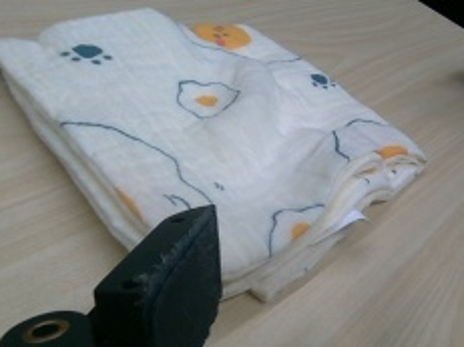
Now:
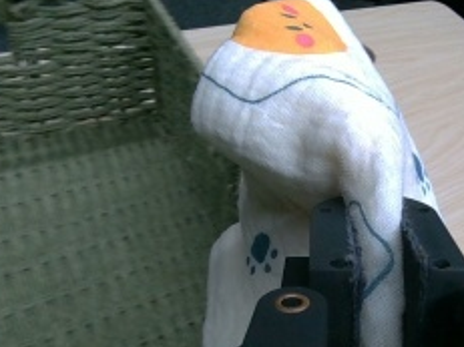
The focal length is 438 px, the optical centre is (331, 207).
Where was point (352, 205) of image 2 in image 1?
moved
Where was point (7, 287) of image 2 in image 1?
out of view
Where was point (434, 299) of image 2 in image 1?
on the gripper
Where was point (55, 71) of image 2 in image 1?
out of view
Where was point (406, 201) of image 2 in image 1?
moved
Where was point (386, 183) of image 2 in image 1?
moved
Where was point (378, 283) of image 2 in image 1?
moved
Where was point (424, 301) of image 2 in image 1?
on the gripper
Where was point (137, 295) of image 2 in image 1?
out of view
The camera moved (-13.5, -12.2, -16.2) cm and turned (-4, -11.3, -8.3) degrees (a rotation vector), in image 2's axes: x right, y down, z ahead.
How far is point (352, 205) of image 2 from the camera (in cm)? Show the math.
Same point in image 1: it moved, so can't triangulate
Estimated depth: about 9.7 cm
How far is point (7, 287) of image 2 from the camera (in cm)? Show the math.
Same point in image 1: out of view, so can't triangulate
Estimated depth: about 26.1 cm
